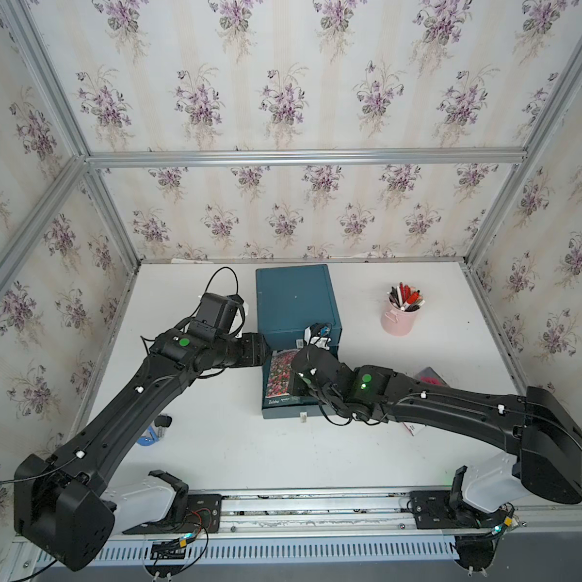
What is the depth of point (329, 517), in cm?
74.8
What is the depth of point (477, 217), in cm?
114.7
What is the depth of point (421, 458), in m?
0.821
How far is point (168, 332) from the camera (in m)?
0.554
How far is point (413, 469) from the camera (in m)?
0.824
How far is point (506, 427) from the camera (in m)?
0.439
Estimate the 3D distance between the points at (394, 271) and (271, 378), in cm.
62.4
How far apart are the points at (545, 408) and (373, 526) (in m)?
0.478
